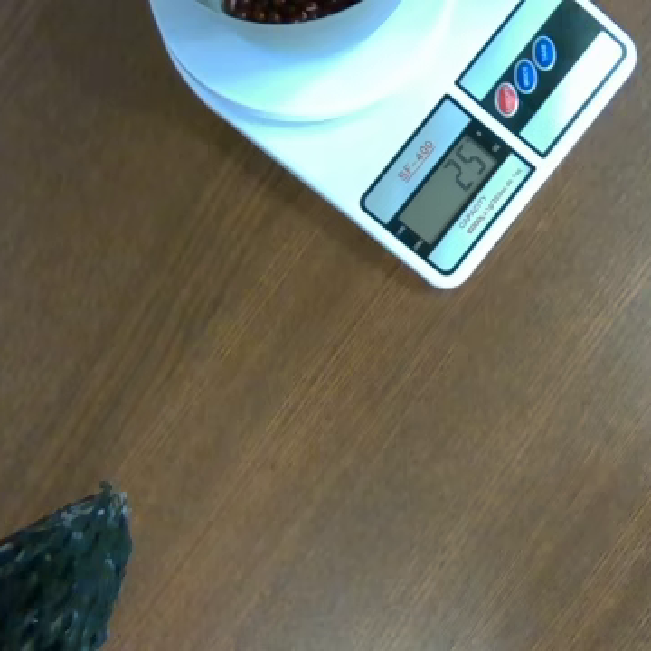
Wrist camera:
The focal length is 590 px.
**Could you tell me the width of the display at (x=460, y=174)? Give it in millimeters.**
21 millimeters

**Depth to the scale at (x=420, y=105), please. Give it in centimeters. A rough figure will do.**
28 centimeters

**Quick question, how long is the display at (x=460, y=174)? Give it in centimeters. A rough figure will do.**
5 centimeters

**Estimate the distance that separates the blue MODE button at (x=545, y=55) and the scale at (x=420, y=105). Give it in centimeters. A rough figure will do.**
7 centimeters

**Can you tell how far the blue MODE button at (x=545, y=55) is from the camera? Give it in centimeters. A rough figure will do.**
28 centimeters

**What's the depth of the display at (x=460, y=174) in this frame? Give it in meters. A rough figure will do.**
0.28 meters

